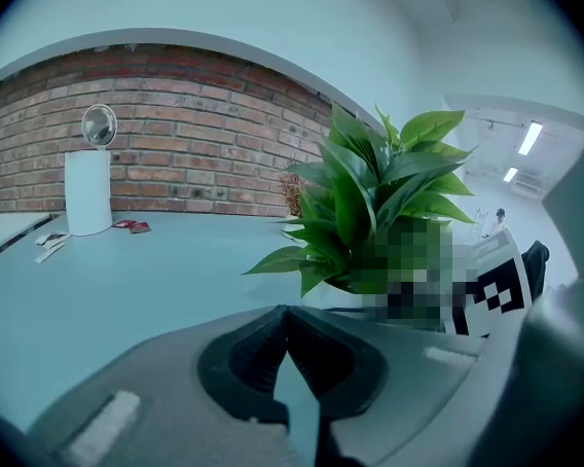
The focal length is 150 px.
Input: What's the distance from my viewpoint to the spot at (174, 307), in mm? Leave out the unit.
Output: 164
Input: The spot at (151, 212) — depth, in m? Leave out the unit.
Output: 0.45
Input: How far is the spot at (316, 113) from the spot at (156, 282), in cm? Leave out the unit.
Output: 89
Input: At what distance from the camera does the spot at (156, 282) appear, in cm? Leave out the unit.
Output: 19
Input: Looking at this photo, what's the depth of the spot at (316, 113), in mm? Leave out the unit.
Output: 654
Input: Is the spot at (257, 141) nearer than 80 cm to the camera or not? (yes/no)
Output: Yes
